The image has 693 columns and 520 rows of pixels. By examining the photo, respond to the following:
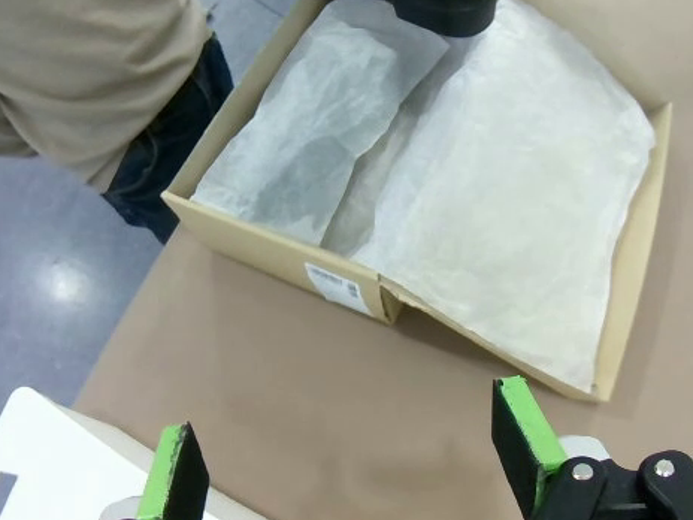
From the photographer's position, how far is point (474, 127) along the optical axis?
1.432ft

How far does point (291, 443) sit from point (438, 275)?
0.680 ft

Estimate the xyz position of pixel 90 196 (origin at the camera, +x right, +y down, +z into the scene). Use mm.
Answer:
(-951, -233, 1859)

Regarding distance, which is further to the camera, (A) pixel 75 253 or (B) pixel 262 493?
(A) pixel 75 253

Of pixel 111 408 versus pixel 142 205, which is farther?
pixel 142 205

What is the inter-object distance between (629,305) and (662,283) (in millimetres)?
74

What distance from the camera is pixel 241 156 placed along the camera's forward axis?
488 millimetres

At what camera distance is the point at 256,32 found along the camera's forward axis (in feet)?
6.442

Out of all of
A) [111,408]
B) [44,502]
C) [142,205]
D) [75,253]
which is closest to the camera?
[44,502]

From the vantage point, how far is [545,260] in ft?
1.475

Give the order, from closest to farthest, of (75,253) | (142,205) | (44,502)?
1. (44,502)
2. (142,205)
3. (75,253)

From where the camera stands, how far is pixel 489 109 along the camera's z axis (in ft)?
1.461

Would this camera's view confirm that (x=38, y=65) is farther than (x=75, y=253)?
No

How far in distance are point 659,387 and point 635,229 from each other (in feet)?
0.499

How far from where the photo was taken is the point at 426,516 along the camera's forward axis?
43.3 cm

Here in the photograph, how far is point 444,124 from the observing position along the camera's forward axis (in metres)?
0.437

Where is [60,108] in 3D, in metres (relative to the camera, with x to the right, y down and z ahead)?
(-0.350, -0.186, 0.585)

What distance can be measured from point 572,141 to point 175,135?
0.547 m

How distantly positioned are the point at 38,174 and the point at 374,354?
1.997 m

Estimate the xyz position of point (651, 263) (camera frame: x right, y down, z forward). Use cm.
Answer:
(30.6, 0.6, 48.5)

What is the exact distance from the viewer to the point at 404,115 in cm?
59.2

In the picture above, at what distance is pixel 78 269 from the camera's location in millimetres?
1741

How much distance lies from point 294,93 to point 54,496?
45.4 centimetres
